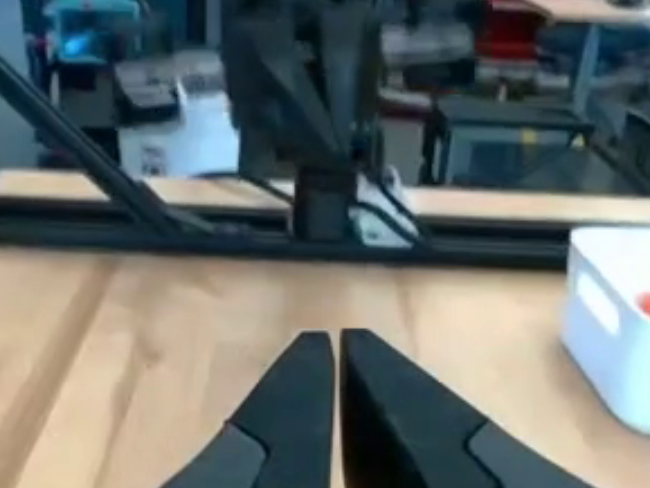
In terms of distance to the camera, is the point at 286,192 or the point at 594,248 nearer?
the point at 594,248

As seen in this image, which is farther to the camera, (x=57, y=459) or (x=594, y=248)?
(x=594, y=248)

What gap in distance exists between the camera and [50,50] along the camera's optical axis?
99.35 inches

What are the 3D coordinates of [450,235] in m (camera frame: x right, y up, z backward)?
(0.113, 0.008, -0.682)

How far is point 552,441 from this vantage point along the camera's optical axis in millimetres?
455

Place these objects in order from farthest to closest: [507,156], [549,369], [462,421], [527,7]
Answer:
[527,7], [507,156], [549,369], [462,421]

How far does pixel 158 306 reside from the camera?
557mm

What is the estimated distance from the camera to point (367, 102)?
0.335 m

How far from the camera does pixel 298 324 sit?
550 millimetres

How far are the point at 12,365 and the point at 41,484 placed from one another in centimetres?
11.8

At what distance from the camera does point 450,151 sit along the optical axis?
2402mm

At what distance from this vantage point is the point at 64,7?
7.870ft

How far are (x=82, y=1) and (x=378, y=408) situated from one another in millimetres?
2612

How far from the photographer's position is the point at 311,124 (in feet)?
0.968

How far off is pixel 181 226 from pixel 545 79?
3.155m

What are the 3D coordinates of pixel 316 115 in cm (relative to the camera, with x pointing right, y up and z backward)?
(-0.4, 5.2, -29.7)

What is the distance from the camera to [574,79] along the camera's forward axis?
10.166ft

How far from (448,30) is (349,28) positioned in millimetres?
60

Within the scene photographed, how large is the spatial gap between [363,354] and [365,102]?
0.825 ft

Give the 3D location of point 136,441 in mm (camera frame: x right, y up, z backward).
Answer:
(-112, -117, -423)

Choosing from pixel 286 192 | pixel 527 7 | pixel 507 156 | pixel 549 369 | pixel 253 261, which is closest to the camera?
pixel 549 369

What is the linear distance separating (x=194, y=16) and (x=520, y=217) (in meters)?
2.048

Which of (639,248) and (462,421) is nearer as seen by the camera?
(462,421)
